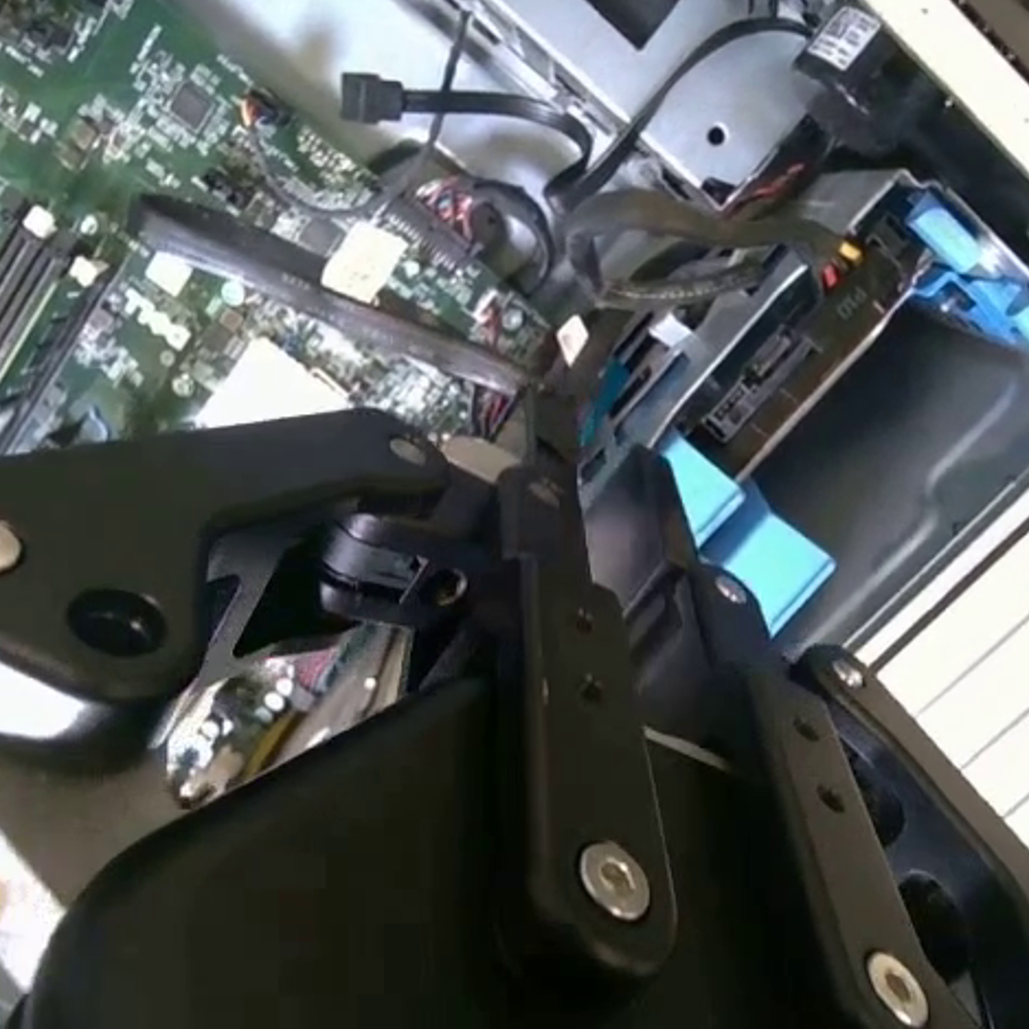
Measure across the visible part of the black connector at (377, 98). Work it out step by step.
True size ≈ 1.9 cm
Edges: (343, 98), (404, 98)
Size in pixels = 404 − 343 = 61 px
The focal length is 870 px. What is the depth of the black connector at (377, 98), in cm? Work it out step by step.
Depth = focal length × true size ÷ size in pixels = 870 × 1.9 ÷ 61 = 27.1 cm
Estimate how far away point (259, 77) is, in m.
0.299
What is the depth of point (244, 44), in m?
0.298
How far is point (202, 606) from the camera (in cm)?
7.3
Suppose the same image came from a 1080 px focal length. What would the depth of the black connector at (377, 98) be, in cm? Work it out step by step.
Depth = focal length × true size ÷ size in pixels = 1080 × 1.9 ÷ 61 = 33.6 cm
